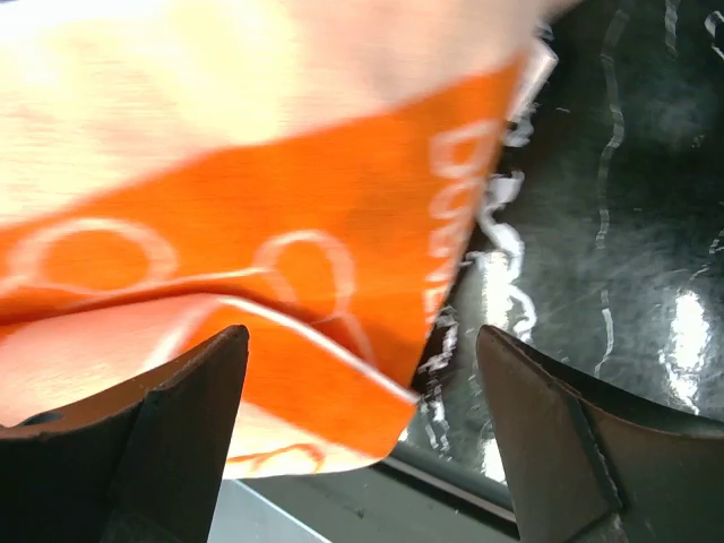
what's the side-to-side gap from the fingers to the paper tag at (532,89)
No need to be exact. right: 9 cm
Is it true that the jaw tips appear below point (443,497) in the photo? no
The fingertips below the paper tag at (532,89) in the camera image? yes
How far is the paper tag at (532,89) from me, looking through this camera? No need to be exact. about 22 cm
